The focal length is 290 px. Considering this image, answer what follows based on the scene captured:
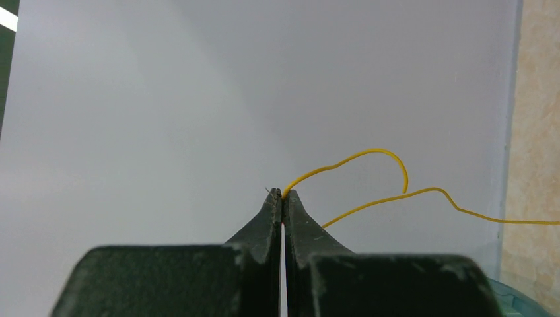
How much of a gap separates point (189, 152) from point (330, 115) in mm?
273

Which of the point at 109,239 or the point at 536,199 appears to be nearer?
the point at 536,199

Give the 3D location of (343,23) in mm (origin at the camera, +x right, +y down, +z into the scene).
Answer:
(111, -257, 540)

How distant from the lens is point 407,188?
536 mm

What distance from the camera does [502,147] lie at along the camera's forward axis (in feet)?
1.717

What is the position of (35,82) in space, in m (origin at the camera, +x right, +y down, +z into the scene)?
(-0.470, -0.144, 0.532)

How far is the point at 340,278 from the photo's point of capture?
0.032 meters

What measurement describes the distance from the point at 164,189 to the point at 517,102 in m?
0.659

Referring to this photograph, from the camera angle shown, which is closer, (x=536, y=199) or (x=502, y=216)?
(x=536, y=199)

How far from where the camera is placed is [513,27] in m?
0.529

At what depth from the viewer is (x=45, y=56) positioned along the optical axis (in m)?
0.534

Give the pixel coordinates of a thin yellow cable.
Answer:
[370, 153]

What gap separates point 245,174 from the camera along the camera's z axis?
1.755ft

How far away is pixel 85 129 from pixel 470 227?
752 mm

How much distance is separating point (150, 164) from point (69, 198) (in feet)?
0.533

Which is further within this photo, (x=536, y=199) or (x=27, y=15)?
(x=27, y=15)

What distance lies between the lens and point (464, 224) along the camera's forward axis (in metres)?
0.539

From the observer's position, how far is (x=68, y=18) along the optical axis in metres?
0.536
